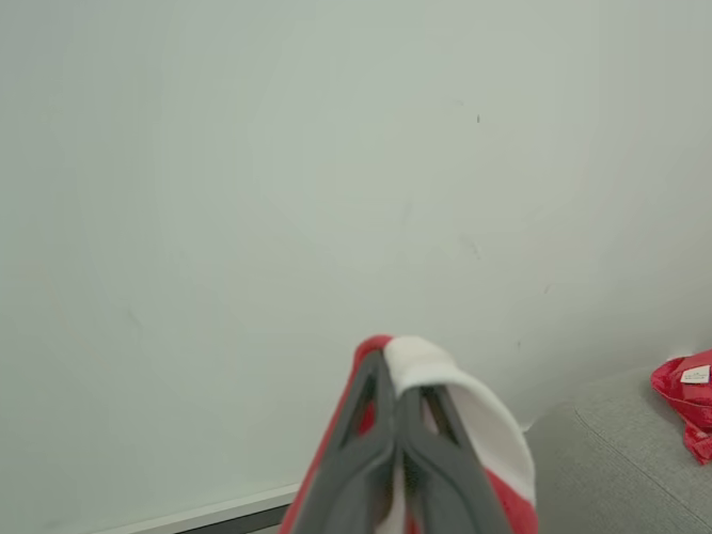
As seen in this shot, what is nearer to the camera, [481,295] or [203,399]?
[203,399]

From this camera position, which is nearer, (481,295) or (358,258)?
(358,258)

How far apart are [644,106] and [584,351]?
417 mm

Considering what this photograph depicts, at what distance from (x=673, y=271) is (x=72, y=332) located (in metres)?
0.96

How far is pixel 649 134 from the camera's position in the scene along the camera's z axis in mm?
779

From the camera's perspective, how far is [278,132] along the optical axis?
0.58 metres

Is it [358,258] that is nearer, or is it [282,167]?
[282,167]

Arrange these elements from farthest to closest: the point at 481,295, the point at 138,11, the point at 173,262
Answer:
the point at 481,295 > the point at 173,262 > the point at 138,11

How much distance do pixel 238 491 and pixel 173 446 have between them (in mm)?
130

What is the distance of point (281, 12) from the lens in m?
0.54

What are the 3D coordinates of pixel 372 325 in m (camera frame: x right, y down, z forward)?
(0.024, 0.080, 0.710)

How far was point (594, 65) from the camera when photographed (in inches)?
27.58

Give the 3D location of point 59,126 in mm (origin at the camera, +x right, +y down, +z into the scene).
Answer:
(-271, -128, 503)

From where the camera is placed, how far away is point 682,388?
51.7 cm

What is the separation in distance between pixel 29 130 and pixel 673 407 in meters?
0.70

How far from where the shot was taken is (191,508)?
0.70 m

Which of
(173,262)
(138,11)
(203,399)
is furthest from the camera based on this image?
(203,399)

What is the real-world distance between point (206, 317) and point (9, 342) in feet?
0.66

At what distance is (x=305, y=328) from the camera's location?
0.68m

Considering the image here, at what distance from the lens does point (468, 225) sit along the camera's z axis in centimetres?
71.3

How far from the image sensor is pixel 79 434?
0.61 meters

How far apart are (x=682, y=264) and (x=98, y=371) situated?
964 millimetres

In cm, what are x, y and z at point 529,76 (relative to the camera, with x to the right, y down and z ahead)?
(22.1, -23.9, 66.9)
